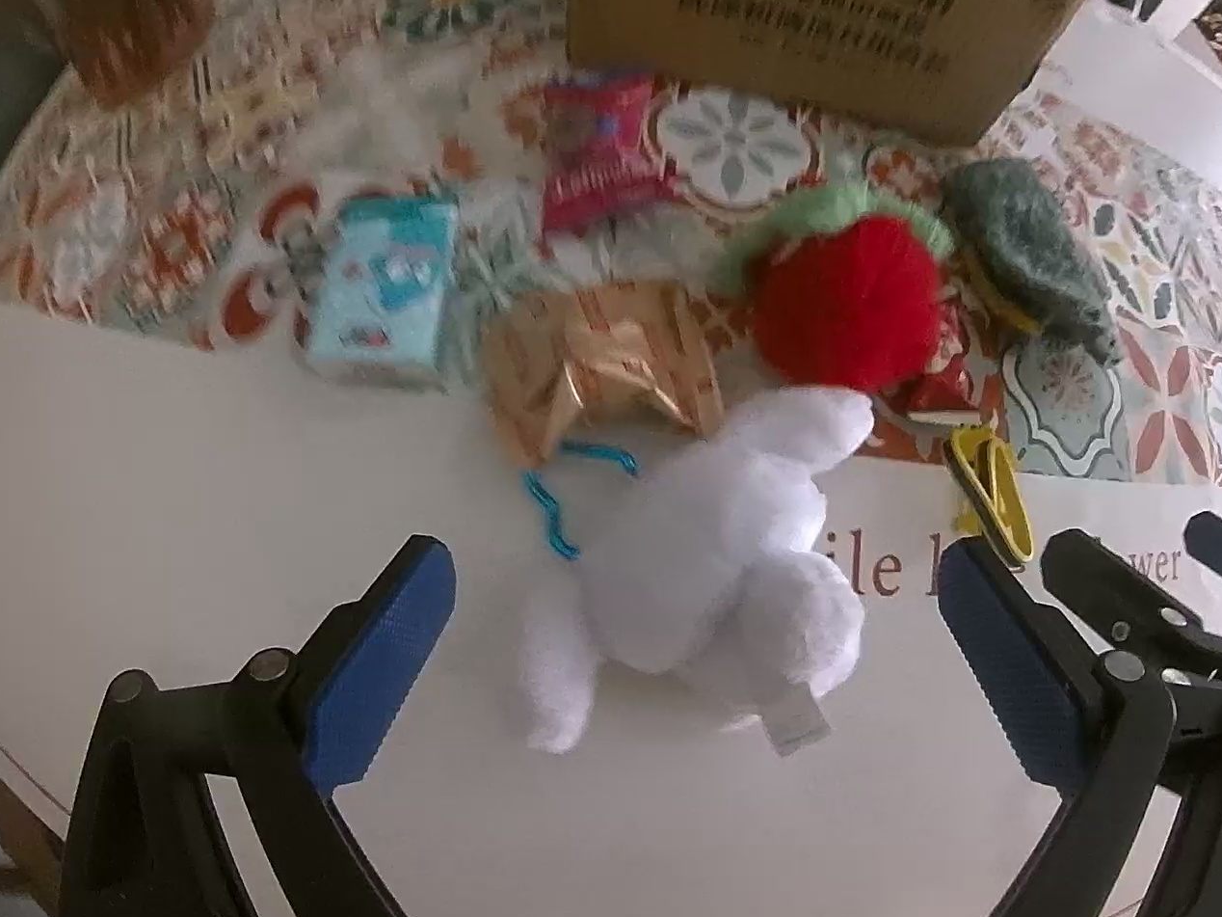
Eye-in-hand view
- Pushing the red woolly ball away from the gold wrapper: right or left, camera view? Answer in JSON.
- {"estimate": "right"}
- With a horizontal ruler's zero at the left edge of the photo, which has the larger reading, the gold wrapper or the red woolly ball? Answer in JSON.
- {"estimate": "the red woolly ball"}
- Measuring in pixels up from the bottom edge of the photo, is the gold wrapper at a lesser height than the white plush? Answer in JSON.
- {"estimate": "no"}
